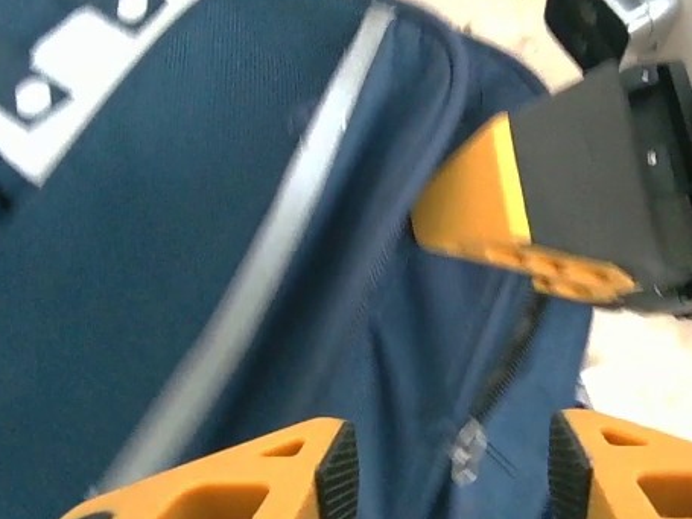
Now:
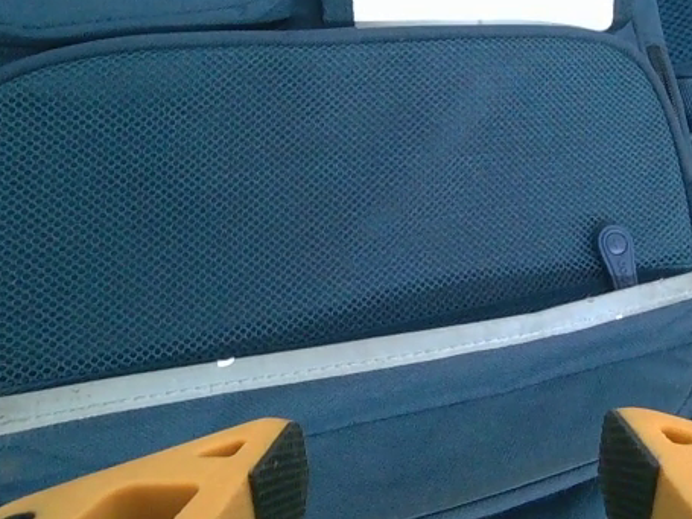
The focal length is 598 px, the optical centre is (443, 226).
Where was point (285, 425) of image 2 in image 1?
on the gripper
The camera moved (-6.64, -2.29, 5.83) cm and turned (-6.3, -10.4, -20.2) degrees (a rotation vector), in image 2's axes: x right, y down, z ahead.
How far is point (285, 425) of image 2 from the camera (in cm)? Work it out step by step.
Same point in image 1: it moves with the camera, so can't triangulate
Depth ≈ 8.7 cm
